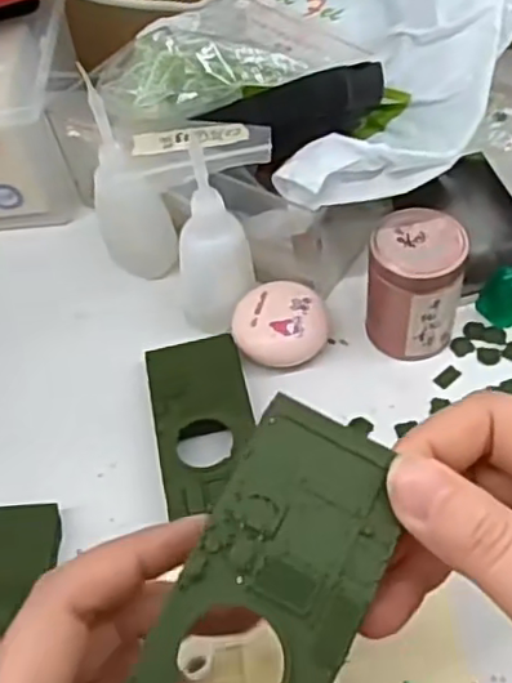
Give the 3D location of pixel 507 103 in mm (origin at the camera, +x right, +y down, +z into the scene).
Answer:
(166, -157, 497)

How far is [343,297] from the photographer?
0.412 meters

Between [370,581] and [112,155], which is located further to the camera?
[112,155]

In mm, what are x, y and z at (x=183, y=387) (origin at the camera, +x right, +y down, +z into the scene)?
(-35, 22, 374)

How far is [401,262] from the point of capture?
1.123 ft

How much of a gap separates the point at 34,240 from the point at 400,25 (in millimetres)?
244

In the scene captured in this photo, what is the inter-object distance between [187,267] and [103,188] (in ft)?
0.220

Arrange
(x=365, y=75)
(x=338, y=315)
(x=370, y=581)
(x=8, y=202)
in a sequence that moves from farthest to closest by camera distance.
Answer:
(x=8, y=202) > (x=338, y=315) > (x=365, y=75) > (x=370, y=581)

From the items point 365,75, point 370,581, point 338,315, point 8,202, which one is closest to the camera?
point 370,581

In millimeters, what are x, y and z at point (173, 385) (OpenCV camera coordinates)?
(-40, 22, 374)

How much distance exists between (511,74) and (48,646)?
46.4cm

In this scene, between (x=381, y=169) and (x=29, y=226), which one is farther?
(x=29, y=226)

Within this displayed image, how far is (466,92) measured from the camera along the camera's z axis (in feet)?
1.197

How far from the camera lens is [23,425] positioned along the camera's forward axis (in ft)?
1.257

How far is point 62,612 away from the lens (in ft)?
0.636

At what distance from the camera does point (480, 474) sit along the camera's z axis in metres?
0.218

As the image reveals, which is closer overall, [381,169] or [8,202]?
[381,169]

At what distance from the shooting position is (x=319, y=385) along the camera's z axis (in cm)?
37.8

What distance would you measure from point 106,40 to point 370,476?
0.411 m

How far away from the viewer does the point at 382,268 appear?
34.6cm

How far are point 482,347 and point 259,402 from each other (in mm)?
117

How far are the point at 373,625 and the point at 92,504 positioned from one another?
0.181 m

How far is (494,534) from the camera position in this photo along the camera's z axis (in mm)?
182
